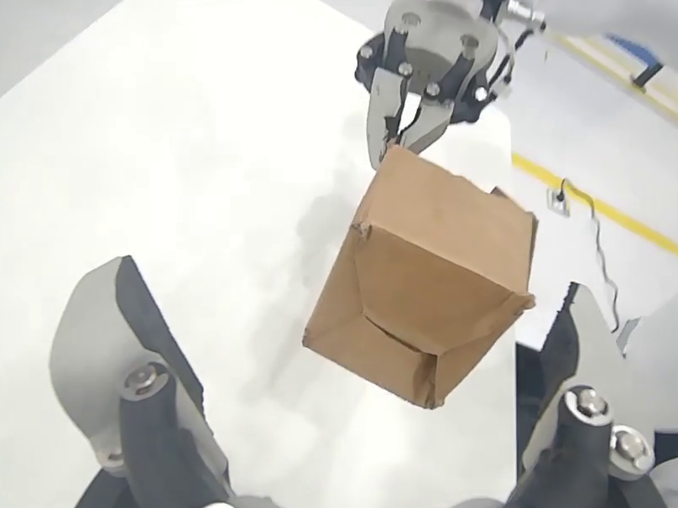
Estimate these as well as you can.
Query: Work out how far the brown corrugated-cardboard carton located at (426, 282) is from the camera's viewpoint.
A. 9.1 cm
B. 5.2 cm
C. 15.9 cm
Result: C. 15.9 cm
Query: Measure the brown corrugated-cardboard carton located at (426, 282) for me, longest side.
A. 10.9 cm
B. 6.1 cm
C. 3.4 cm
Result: A. 10.9 cm
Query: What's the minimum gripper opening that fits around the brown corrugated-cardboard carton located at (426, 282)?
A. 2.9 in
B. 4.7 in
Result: A. 2.9 in
